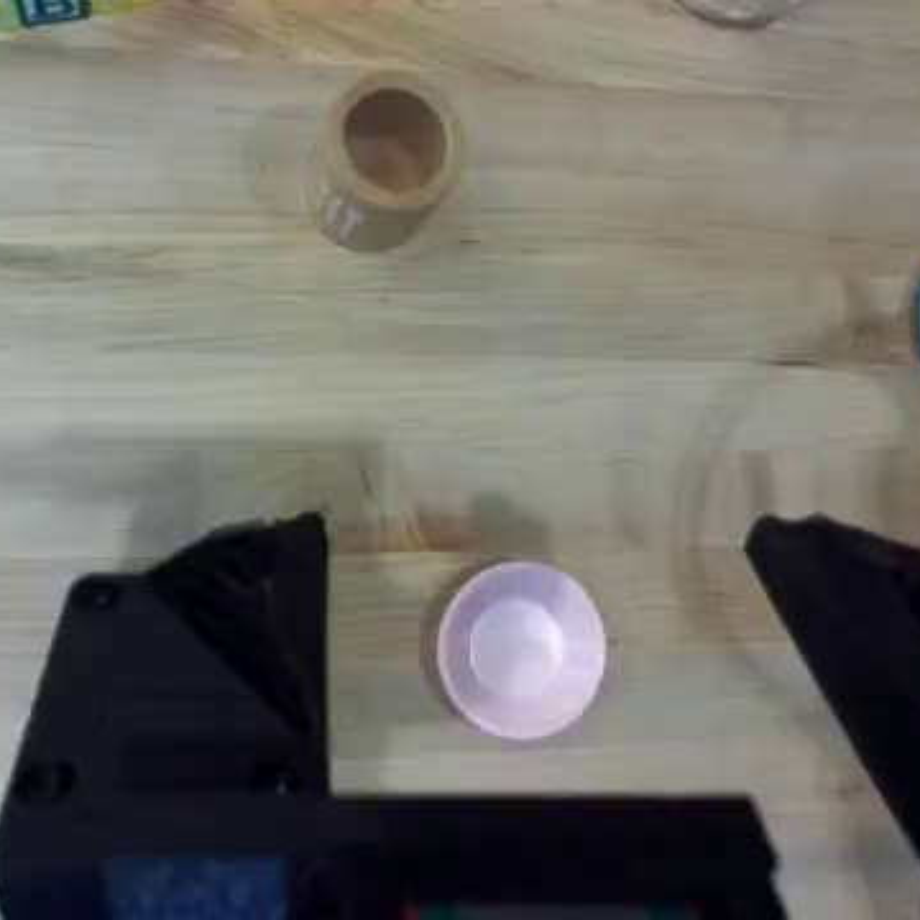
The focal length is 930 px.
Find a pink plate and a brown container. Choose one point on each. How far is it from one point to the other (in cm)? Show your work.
Pink plate: pixel (522, 627), depth ≈ 42.8 cm
Brown container: pixel (397, 106), depth ≈ 39.1 cm
Offset across the image ≈ 23.3 cm
Depth offset = 42.8 − 39.1 = 3.7 cm
Straight-line distance = √(offset across the image² + depth offset²) = √(23.3² + 3.7²) = 23.6 cm
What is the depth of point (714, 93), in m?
0.471
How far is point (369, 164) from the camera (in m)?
0.422
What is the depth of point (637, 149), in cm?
46.1
